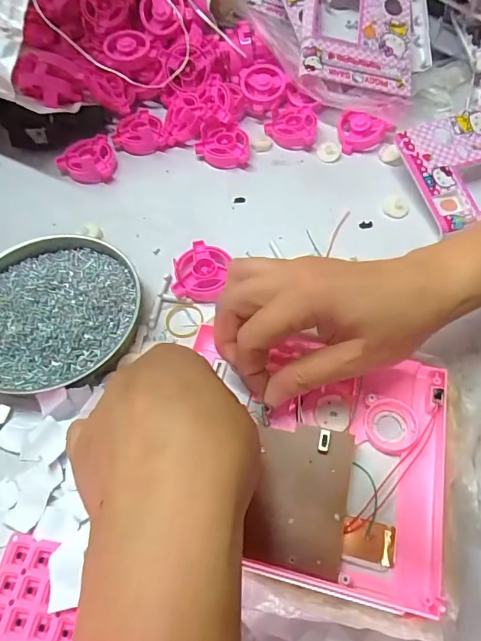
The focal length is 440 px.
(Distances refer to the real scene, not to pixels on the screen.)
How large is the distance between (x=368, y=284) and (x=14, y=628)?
265 mm

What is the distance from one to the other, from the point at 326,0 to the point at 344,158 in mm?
182

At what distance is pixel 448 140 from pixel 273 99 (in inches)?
7.11

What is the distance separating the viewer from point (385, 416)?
271 mm

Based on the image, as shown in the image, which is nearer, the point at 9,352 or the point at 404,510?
the point at 404,510

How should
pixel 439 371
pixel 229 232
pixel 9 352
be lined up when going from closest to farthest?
1. pixel 439 371
2. pixel 9 352
3. pixel 229 232

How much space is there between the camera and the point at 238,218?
0.41 metres

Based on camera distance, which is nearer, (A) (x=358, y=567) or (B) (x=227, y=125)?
(A) (x=358, y=567)

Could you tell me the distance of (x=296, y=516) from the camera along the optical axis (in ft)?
0.79

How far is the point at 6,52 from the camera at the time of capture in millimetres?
354

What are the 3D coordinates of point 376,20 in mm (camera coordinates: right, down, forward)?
(143, -316, 448)

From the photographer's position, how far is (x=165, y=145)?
0.45 m

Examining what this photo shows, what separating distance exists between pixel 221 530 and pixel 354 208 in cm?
32.9

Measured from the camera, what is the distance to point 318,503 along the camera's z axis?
241mm

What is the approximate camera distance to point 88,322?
34.4 centimetres

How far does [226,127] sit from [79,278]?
215 mm

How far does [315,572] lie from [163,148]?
401 mm

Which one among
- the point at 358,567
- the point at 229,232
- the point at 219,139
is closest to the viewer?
the point at 358,567

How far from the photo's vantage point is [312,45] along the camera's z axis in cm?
43.6

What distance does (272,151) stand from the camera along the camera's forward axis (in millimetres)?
447

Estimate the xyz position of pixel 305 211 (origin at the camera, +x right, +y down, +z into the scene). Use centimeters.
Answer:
(6.0, -10.2, 40.4)

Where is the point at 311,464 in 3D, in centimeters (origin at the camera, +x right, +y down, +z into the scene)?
(4.0, 8.2, 25.1)
